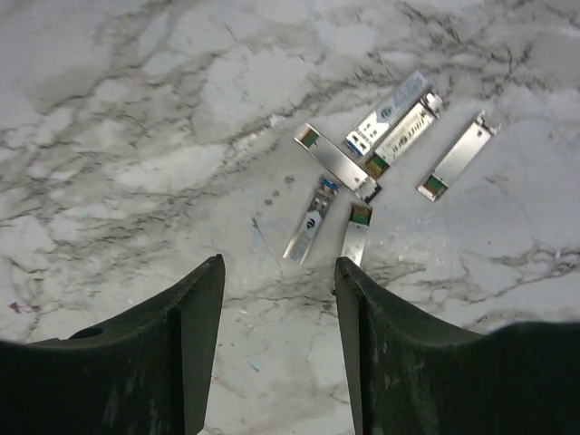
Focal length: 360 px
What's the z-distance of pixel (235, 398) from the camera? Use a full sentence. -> In camera coordinates, pixel (235, 398) has a depth of 0.255m.
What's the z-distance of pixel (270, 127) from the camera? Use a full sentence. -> In camera coordinates, pixel (270, 127) has a depth of 0.218m.
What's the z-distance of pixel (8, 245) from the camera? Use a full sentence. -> In camera coordinates, pixel (8, 245) has a depth of 0.251m.
